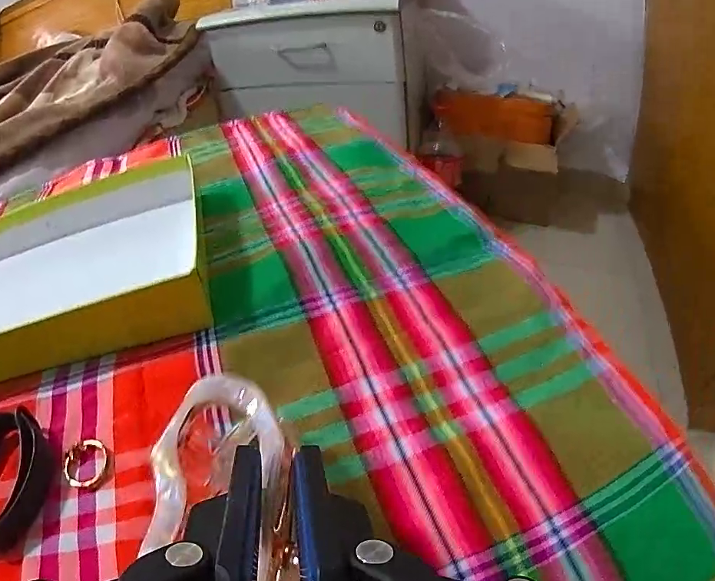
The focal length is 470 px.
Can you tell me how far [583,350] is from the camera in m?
0.20

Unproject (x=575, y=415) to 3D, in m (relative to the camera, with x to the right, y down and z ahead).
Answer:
(0.089, 0.046, 0.171)

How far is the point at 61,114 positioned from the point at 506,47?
1069mm

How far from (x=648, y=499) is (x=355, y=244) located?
19.3 centimetres

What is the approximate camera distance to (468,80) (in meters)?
1.05

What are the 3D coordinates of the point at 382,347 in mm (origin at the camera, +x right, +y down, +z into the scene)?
(11, 24, 204)

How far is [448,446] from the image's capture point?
16.5 cm

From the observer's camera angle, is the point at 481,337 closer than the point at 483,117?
Yes

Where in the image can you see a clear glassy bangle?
(215, 434)

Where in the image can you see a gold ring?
(86, 463)

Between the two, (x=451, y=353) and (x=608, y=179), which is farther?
(x=608, y=179)

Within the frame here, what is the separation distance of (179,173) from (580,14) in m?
1.20

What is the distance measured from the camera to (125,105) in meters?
0.70

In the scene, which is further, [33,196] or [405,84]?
[405,84]

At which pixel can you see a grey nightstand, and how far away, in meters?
(315, 50), 0.818 meters

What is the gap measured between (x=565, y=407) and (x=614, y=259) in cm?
107.8

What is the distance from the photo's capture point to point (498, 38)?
1.09 meters

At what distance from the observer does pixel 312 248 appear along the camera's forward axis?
0.26 m

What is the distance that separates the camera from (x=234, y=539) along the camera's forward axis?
0.07 m

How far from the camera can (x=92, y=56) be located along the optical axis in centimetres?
92.2
